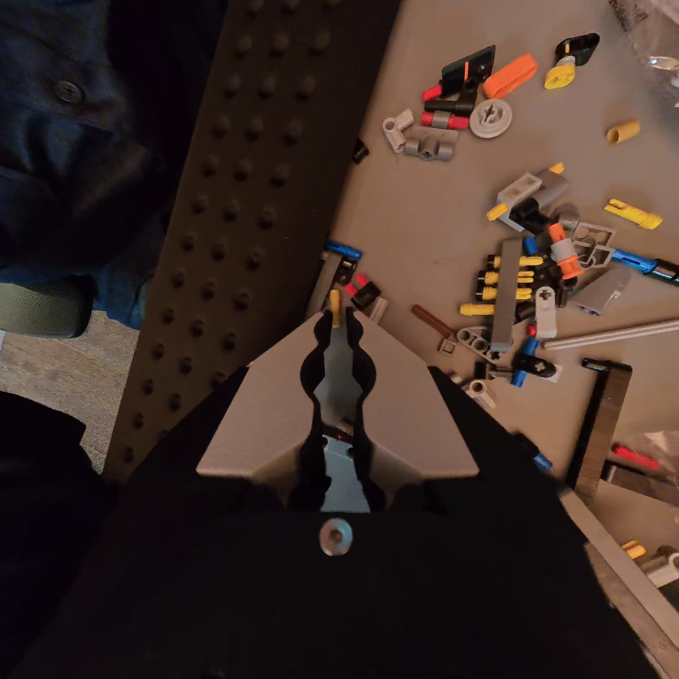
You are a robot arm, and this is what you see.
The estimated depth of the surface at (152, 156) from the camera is 8.7 inches.
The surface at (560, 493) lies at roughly 4.8 inches from the camera.
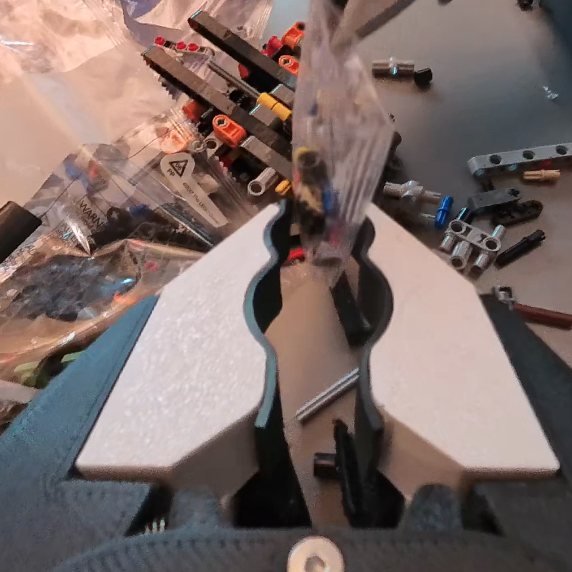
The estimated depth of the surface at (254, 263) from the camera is 4.1 inches.
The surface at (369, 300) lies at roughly 4.0 inches from the camera.
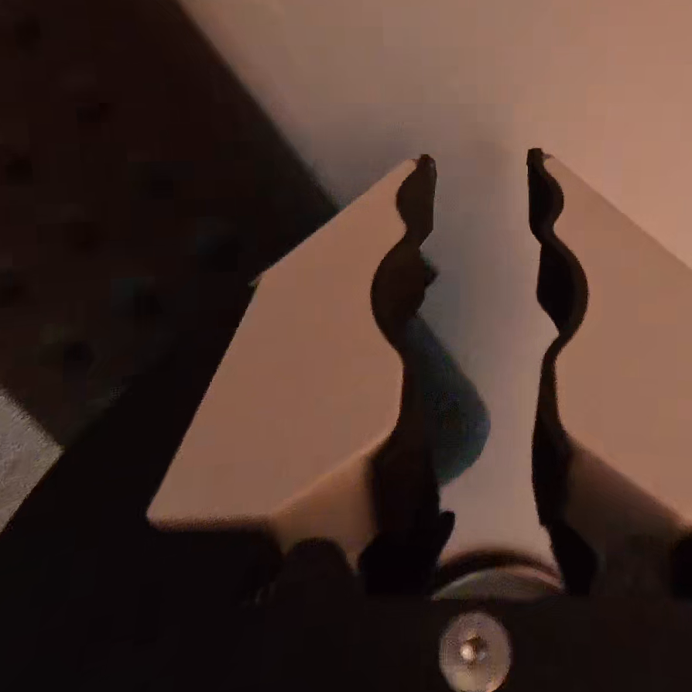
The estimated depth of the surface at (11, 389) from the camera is 7.3 inches.
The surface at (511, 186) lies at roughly 6.5 inches from the camera.
